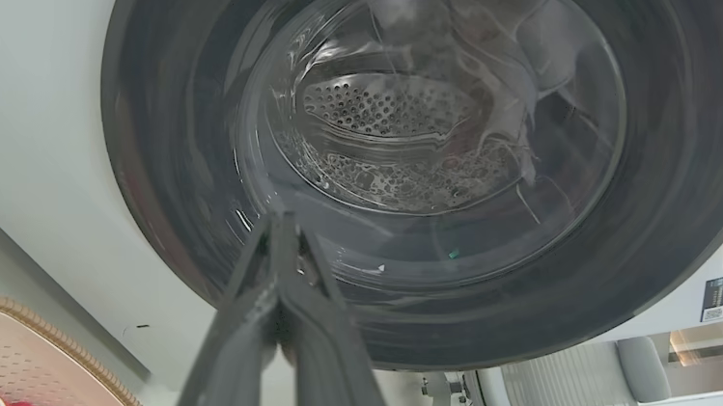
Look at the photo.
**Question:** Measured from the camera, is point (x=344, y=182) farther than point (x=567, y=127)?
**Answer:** Yes.

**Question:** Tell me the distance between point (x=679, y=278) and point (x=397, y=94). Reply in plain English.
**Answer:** Around 28.0 cm.

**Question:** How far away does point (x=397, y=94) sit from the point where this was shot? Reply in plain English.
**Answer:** It's 43.2 cm away.

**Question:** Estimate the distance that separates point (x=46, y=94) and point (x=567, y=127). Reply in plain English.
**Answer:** 44.5 cm or so.

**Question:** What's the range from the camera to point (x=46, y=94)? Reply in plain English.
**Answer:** Close to 37.7 cm.

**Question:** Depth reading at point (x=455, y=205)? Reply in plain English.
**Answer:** It's 49.1 cm away.

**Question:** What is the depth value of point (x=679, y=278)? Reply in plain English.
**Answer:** It's about 43.1 cm away.

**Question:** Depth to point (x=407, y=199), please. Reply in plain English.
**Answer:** Depth: 49.8 cm.

